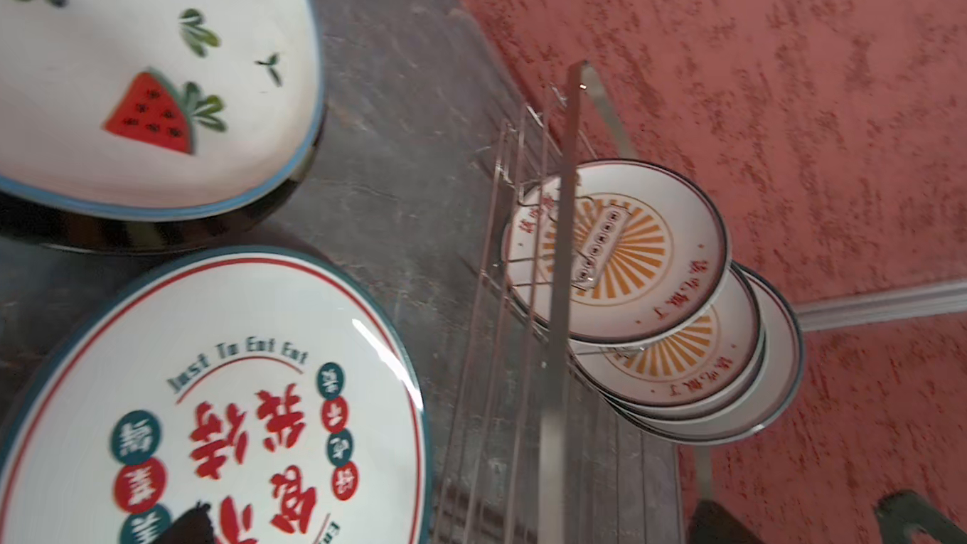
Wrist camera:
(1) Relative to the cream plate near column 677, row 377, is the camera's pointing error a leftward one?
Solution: yes
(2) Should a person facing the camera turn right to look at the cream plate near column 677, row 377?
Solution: no
